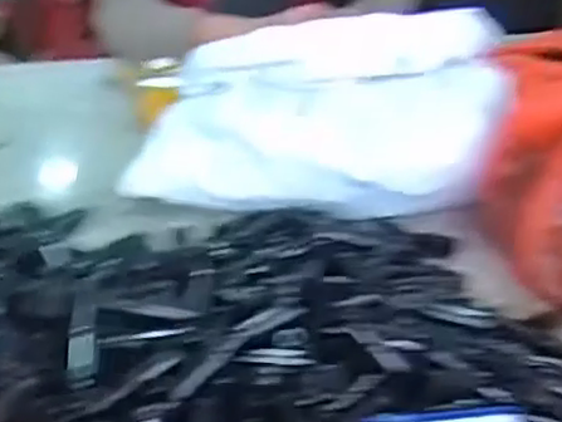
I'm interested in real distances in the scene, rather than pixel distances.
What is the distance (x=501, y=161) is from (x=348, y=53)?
0.606ft

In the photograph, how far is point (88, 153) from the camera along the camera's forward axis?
119.7 cm

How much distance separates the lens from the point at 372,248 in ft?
2.75

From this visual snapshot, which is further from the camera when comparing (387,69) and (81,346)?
(387,69)

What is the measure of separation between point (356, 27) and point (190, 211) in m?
0.25

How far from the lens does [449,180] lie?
0.89 meters

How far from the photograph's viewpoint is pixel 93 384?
56.9 cm

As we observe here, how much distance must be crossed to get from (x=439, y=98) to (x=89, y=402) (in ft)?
1.64

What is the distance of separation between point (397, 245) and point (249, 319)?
10.24 inches

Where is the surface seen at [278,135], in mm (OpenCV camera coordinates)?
(-3, -77, 900)

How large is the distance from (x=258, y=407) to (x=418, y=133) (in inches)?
16.09

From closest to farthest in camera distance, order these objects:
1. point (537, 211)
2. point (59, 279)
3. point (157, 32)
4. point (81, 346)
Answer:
point (81, 346) → point (59, 279) → point (537, 211) → point (157, 32)

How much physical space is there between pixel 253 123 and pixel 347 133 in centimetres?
9.7

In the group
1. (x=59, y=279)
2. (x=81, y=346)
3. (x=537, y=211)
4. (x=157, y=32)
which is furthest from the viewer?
(x=157, y=32)

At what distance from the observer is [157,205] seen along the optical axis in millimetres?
914

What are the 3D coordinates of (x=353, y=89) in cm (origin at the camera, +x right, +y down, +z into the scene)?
(7.2, -12.1, 89.2)

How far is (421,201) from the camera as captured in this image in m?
0.89

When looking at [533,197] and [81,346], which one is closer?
[81,346]

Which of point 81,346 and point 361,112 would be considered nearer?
point 81,346

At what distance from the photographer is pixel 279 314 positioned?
62.9 cm

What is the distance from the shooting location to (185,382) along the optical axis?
1.904ft

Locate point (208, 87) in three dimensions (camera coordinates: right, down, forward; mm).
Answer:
(-79, -133, 946)

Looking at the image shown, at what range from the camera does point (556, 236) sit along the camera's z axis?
823 millimetres
